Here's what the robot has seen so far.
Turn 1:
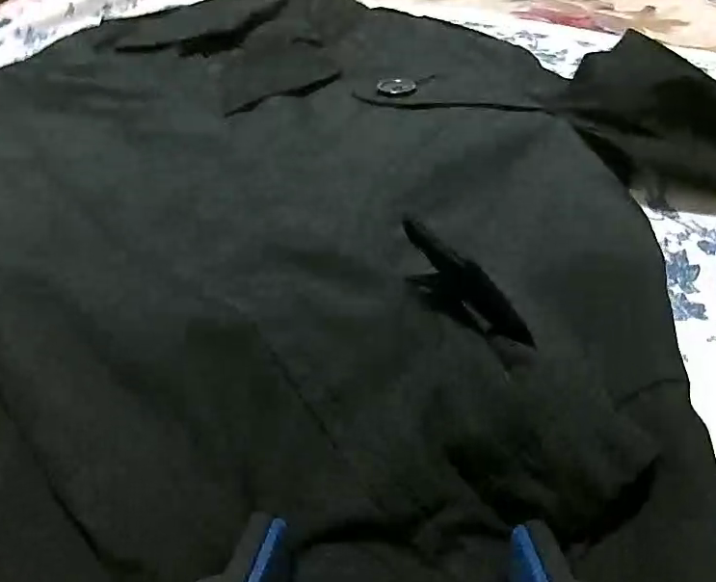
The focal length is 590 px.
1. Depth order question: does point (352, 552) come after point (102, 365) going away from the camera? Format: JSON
{"estimate": false}
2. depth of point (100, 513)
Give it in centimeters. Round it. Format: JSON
{"estimate_cm": 12}
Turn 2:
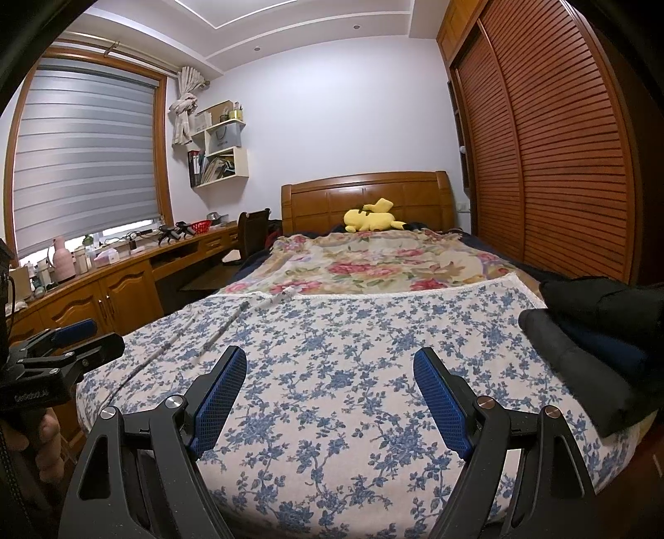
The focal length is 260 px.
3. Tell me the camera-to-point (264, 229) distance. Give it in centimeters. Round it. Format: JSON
{"estimate_cm": 186}
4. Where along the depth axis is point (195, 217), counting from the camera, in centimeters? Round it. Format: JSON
{"estimate_cm": 207}
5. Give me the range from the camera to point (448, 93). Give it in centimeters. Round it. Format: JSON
{"estimate_cm": 154}
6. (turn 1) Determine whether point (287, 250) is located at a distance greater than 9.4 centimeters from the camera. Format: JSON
{"estimate": true}
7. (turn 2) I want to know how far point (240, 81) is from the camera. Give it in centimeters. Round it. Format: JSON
{"estimate_cm": 177}
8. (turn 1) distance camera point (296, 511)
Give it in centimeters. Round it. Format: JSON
{"estimate_cm": 12}
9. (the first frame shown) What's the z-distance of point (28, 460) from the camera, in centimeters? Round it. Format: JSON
{"estimate_cm": 13}
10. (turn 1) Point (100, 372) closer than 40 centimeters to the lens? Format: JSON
{"estimate": true}
